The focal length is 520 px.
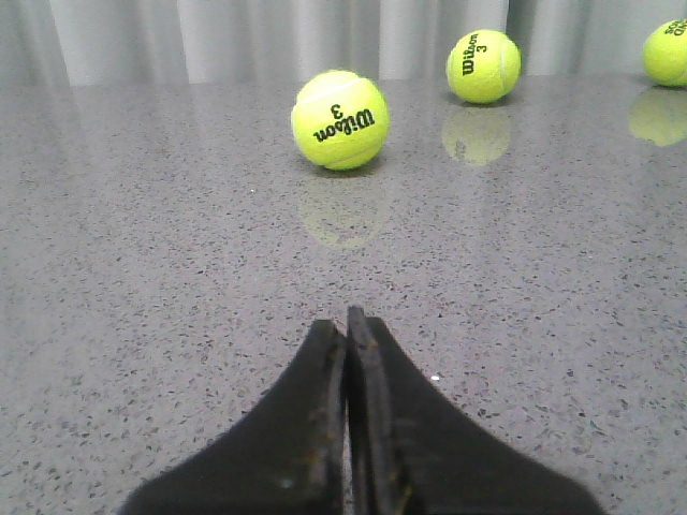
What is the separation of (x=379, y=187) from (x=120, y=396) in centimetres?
21.1

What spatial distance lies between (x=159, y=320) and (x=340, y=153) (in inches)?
6.75

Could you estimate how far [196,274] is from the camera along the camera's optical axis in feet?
0.869

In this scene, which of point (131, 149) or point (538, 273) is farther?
point (131, 149)

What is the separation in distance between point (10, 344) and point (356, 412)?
0.617 feet

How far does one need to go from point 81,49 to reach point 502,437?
0.631 m

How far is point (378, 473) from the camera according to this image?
0.248ft

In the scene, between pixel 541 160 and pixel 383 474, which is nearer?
pixel 383 474

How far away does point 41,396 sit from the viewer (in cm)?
19.6

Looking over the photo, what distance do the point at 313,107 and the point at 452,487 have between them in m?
0.309

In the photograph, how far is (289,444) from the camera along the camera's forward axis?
0.231 feet

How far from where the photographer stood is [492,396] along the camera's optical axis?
189mm

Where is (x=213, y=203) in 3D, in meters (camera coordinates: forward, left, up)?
(0.337, 0.084, 0.019)

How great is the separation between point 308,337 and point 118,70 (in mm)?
625

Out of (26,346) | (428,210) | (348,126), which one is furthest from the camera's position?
(348,126)

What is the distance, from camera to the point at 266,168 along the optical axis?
38.8 cm

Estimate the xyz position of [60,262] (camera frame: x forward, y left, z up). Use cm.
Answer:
(28.0, 15.0, -1.5)

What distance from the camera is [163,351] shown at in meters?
0.215

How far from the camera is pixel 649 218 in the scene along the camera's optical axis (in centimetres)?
30.1

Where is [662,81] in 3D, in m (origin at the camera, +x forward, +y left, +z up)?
(0.541, -0.325, 0.156)

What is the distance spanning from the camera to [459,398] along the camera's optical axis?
188mm

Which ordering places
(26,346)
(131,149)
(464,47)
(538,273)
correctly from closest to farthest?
(26,346)
(538,273)
(131,149)
(464,47)
